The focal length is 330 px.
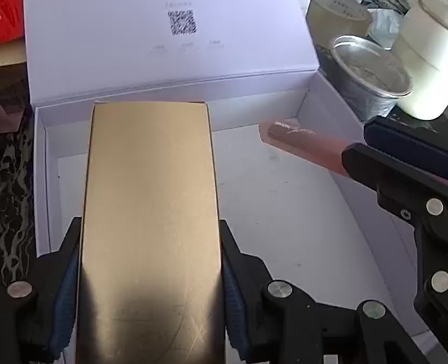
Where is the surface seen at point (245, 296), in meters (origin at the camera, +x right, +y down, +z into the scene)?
(0.007, 0.030, 0.084)

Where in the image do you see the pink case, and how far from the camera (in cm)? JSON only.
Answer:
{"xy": [303, 137], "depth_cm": 14.1}

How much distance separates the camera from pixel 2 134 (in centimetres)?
22.9

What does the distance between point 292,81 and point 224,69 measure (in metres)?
0.064

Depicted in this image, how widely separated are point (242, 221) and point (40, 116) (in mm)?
153

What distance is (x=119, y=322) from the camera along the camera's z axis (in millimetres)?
86

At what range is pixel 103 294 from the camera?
0.290ft

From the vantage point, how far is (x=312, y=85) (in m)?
0.262

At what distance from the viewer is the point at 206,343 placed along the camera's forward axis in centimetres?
9.0

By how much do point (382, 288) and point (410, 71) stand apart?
222mm

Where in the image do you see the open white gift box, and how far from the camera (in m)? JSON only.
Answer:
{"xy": [286, 207], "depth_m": 0.242}

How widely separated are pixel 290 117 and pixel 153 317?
0.238 m

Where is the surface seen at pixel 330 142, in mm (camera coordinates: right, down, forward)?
(48, -16, 141)

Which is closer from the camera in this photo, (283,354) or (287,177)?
(283,354)

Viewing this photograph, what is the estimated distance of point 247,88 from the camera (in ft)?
0.793

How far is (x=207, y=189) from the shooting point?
0.356ft

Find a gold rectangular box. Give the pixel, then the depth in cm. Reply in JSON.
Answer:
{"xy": [153, 239], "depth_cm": 9.8}

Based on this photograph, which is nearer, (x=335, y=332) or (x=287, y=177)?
(x=335, y=332)

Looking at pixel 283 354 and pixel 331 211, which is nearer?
pixel 283 354

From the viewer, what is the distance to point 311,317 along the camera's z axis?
75mm
